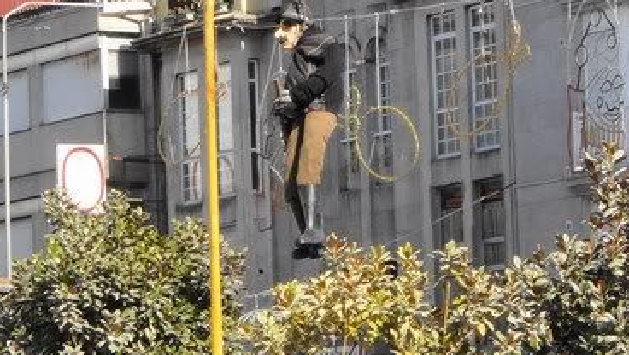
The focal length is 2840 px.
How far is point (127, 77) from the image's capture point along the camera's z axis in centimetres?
5003

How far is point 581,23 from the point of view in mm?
40874

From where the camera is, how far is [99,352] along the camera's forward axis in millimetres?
35093

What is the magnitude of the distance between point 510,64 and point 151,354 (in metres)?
9.82

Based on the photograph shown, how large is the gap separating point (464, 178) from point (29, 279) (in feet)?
33.8

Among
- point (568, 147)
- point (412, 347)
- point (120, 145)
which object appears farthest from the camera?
point (120, 145)

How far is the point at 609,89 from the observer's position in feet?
133

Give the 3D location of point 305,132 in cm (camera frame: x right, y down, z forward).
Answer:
(-7, -32, 2031)

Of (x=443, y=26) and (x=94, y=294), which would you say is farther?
(x=443, y=26)

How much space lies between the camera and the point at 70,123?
165ft

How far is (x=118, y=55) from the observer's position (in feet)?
164

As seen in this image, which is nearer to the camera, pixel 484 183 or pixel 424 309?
pixel 424 309

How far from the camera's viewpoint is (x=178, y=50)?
160 ft

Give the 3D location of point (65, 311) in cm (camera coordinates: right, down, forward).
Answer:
(-301, 163, 3464)

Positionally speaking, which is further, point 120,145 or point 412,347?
point 120,145

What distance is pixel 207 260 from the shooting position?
118 ft

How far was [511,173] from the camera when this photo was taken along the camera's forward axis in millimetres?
42627

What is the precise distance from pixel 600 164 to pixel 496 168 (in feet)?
44.5

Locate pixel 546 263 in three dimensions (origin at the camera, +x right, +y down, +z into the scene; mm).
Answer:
(2503, 934, 30678)

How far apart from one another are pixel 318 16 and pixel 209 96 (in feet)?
75.6

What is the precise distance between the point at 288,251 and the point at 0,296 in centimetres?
1027

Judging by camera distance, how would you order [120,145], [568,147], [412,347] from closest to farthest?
[412,347] < [568,147] < [120,145]

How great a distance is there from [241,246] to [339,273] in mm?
13606
